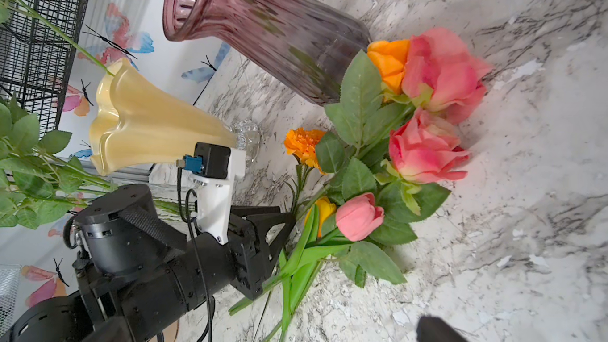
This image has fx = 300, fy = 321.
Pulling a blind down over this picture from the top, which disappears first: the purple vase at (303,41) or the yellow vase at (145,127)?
the purple vase
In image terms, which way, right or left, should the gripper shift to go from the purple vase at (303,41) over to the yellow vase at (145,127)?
left
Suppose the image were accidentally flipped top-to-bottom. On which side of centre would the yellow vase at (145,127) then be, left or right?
left
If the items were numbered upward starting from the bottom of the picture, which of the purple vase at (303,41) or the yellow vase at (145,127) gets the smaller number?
the yellow vase
